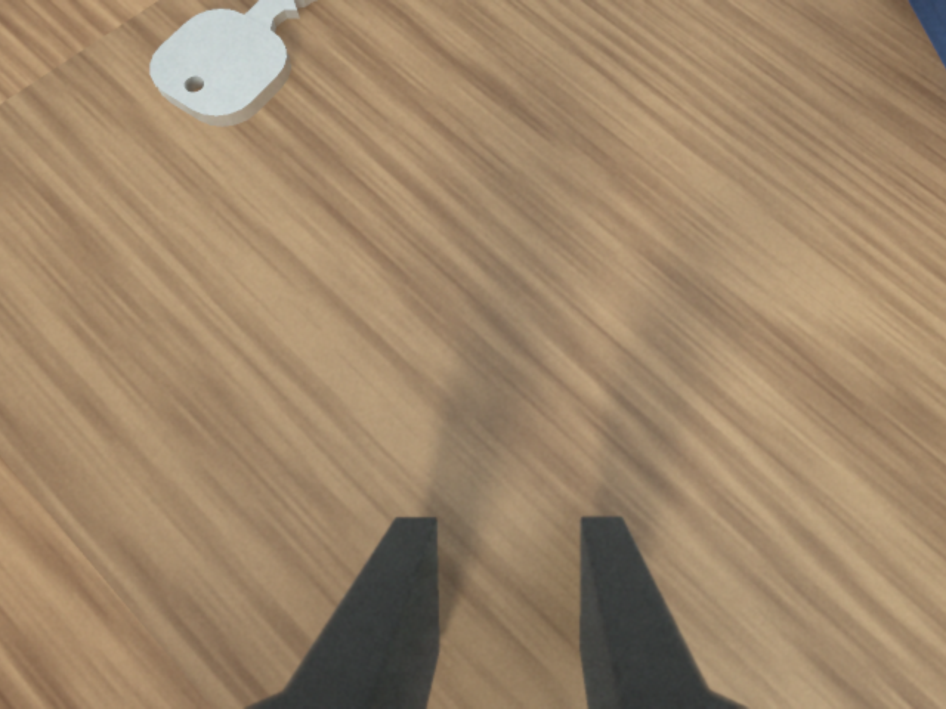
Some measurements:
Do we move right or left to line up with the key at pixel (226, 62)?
Confirmed: left.
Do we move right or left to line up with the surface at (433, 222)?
Confirmed: left.
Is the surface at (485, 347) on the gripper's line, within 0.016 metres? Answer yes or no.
No
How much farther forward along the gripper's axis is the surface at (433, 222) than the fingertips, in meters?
0.035 metres in the pointing direction.
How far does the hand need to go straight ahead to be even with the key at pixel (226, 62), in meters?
Around 0.046 metres forward.
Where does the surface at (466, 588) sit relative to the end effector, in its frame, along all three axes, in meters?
0.007 metres left, 0.003 metres down and 0.006 metres forward in the gripper frame.
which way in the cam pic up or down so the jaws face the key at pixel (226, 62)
Up, as the camera sees it.
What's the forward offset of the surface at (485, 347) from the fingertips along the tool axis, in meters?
The surface at (485, 347) is 0.024 metres ahead.
